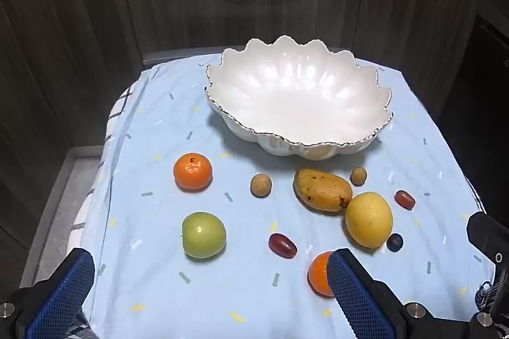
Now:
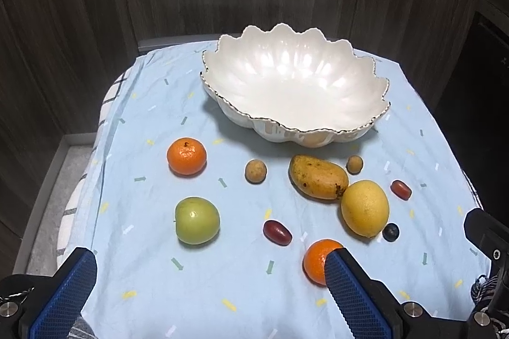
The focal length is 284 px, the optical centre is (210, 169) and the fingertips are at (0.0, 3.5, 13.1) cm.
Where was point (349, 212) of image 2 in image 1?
[353, 224]
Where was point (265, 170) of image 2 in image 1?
[270, 184]
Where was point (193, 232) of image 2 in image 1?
[199, 246]
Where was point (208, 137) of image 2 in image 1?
[213, 151]
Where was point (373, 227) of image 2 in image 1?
[377, 238]
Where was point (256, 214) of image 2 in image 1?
[262, 227]
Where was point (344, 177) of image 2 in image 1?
[348, 189]
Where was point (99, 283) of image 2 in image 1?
[108, 296]
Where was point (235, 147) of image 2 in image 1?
[240, 161]
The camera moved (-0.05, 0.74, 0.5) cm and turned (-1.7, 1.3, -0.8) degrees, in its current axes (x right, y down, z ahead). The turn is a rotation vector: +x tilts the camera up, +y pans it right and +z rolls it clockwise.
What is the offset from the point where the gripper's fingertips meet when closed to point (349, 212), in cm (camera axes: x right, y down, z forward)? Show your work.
Same point in image 1: (353, 224)
Lens distortion: too large to triangulate
Estimated depth ≈ 26.9 cm
Right of the camera ≈ 14.5 cm
Down from the camera ≈ 4.4 cm
From the fingertips = (right, down, depth) - fingertips = (14.5, 4.4, 26.9) - (0.0, 3.5, 13.1) = (14.5, 0.9, 13.8) cm
Between the fingers? no
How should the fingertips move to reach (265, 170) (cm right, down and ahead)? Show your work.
Same point in image 1: (270, 184)
Lens distortion: small
With the camera's turn undone = (270, 184) rotated by (1.7, -1.3, 0.8) degrees = (263, 176)
Disparity in y = 176 - 170 = 6 px, too small to triangulate
Estimated depth ≈ 33.0 cm
Right of the camera = (x - centre x) * depth / focal length = (265 - 210) * 33.0 / 284 = 6.4 cm
Down from the camera = (y - centre y) * depth / focal length = (170 - 169) * 33.0 / 284 = 0.1 cm
From the fingertips = (right, down, depth) - fingertips = (6.4, 0.1, 33.0) - (0.0, 3.5, 13.1) = (6.4, -3.4, 19.9) cm
Between the fingers? no
